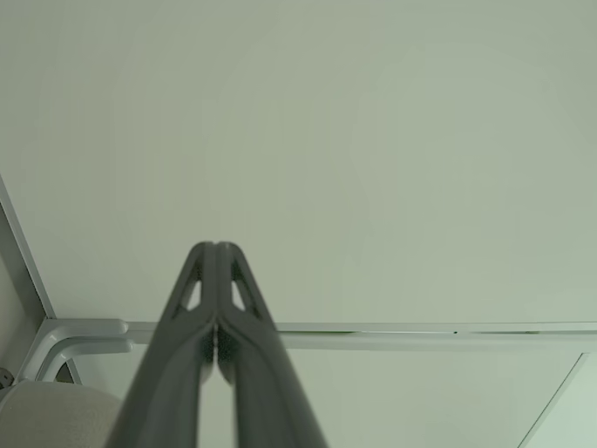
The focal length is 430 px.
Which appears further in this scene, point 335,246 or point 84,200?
point 335,246

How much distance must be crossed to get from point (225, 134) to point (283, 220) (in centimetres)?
18.3

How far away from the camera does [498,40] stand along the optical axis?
2.188 feet

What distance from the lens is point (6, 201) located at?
67.8 cm

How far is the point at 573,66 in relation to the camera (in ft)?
2.287

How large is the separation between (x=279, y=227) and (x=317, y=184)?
0.102 metres

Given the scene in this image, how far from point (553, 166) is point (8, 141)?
2.914 ft

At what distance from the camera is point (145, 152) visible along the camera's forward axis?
0.678 meters

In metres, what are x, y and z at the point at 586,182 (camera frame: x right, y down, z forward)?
(0.459, -0.064, 0.786)

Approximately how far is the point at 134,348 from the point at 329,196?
518 mm

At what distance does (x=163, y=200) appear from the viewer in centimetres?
72.1

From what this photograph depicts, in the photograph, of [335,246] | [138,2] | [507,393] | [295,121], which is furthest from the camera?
[507,393]

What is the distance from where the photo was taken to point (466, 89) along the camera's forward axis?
2.277 feet

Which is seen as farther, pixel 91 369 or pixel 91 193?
pixel 91 369

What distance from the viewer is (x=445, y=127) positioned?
0.718 metres

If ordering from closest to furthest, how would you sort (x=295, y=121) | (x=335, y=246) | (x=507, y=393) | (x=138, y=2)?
(x=138, y=2) → (x=295, y=121) → (x=335, y=246) → (x=507, y=393)

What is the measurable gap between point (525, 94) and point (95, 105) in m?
0.645

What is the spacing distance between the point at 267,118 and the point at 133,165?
0.765 feet

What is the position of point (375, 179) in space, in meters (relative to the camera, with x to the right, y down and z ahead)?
(0.122, -0.071, 0.749)

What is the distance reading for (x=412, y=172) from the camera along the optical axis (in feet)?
2.458

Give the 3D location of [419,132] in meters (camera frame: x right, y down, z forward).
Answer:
(0.182, -0.139, 0.719)

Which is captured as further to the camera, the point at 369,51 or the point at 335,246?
the point at 335,246

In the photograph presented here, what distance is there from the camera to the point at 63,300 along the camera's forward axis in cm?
79.0
